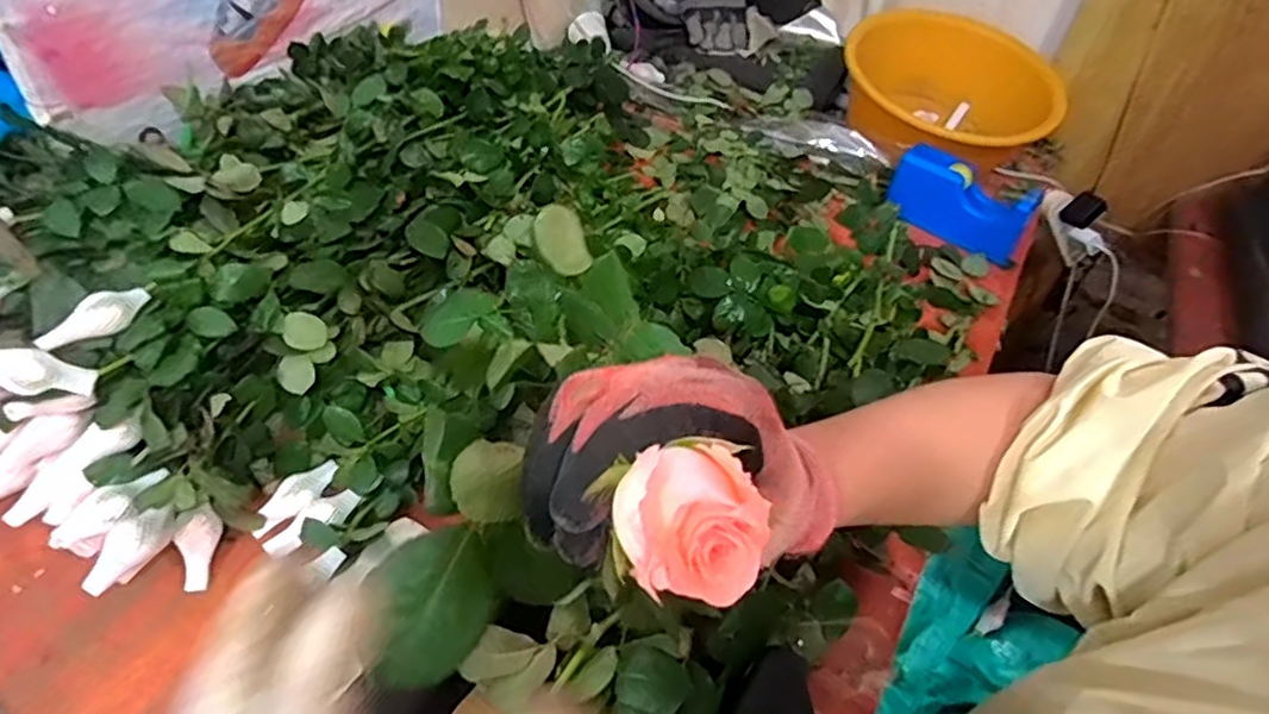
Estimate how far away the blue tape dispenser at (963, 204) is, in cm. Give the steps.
Opposite edges: (892, 173), (1024, 230)
Real size ≈ 21.5 cm
Apparent size = √((1024 - 892)² + (230 - 173)²) = 144 px
Focal length ≈ 700 px
Distance = focal length × real size / apparent size = 700 × 21.5 / 144 = 104.5 cm
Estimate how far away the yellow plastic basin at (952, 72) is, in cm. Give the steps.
Opposite edges: (844, 60), (1067, 104)
Real size ≈ 37.2 cm
Apparent size = √((1067 - 844)² + (104 - 60)²) = 227 px
Distance = focal length × real size / apparent size = 700 × 37.2 / 227 = 114.7 cm
